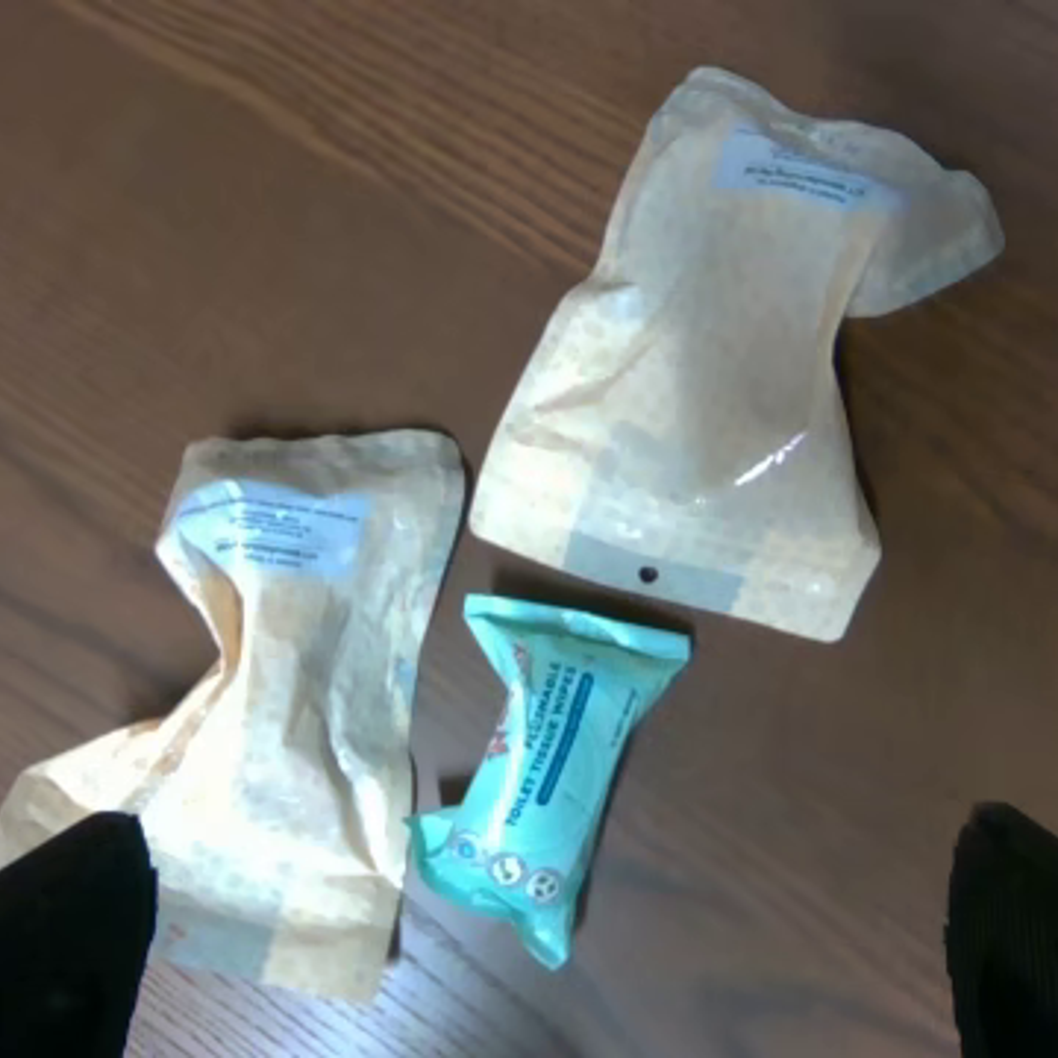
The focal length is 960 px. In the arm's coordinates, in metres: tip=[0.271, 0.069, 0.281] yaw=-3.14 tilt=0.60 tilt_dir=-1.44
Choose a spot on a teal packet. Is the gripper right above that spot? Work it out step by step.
Teal packet: at (589, 665)
Spot straight below the gripper: (552, 724)
Error right in the image ≈ 0.013 m
Error up in the image ≈ 0.021 m
Image right, in the arm's axes = (cos(yaw), sin(yaw)) = (cos(-3.14), sin(-3.14)) = (-1.000, -0.002)
Image up, in the arm's axes = (-sin(yaw), cos(yaw)) = (0.002, -1.000)
Move = error right × image right + error up × image up = 0.013 × (-1.000, -0.002) + 0.021 × (0.002, -1.000) = (-0.013, -0.021) m
Goal = tip + move = (0.271, 0.069) + (-0.013, -0.021) = (0.258, 0.048) m
Length of the move = √((-0.013)² + (-0.021)²) = 0.025 m
Lined up (within 0.02 m)? 0.025 ≥ 0.02, so no
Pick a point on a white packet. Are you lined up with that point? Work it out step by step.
White packet: at (668, 486)
Spot straight below the gripper: (552, 724)
Error right in the image ≈ 0.043 m
Error up in the image ≈ 0.088 m
Image right, in the arm's axes = (cos(yaw), sin(yaw)) = (cos(-3.14), sin(-3.14)) = (-1.000, -0.002)
Image up, in the arm's axes = (-sin(yaw), cos(yaw)) = (0.002, -1.000)
Move = error right × image right + error up × image up = 0.043 × (-1.000, -0.002) + 0.088 × (0.002, -1.000) = (-0.043, -0.088) m
Goal = tip + move = (0.271, 0.069) + (-0.043, -0.088) = (0.228, -0.019) m
Length of the move = √((-0.043)² + (-0.088)²) = 0.098 m
Lined up (within 0.02 m)? 0.098 ≥ 0.02, so no
